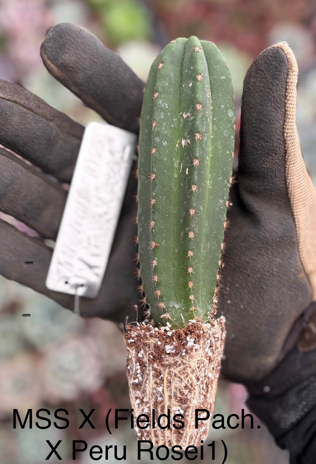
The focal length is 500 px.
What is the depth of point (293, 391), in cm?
25.7
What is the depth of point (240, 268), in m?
0.242
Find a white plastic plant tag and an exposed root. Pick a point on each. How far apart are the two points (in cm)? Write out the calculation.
White plastic plant tag: pixel (92, 210), depth ≈ 25.1 cm
Exposed root: pixel (175, 376), depth ≈ 20.8 cm
Gap in the image plane ≈ 8.2 cm
Depth gap = 25.1 − 20.8 = 4.3 cm
Distance = √(gap in the image plane² + depth gap²) = √(8.2² + 4.3²) = 9.3 cm
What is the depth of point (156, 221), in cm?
20.5
